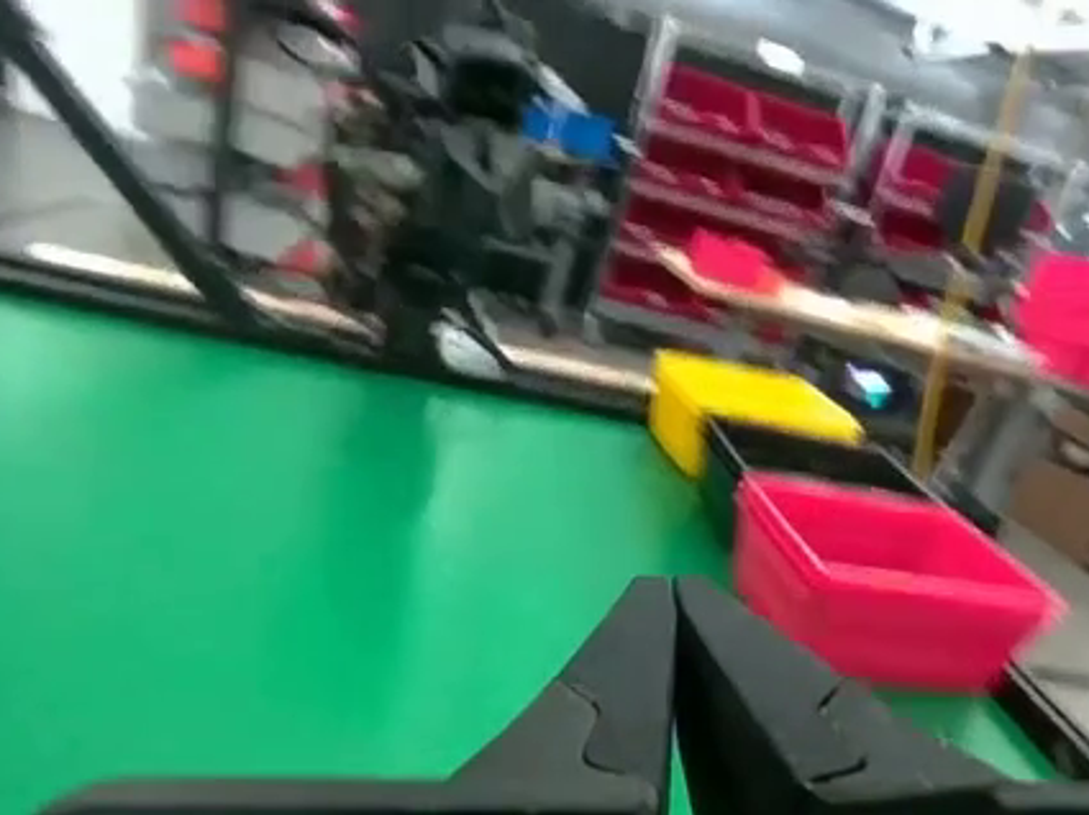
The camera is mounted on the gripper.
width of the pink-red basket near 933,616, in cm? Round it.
17 cm

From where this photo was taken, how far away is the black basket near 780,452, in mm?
620 mm

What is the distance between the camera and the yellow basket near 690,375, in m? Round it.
0.71 m

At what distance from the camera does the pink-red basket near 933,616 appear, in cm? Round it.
42 cm

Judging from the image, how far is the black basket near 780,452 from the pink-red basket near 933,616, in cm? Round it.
22 cm

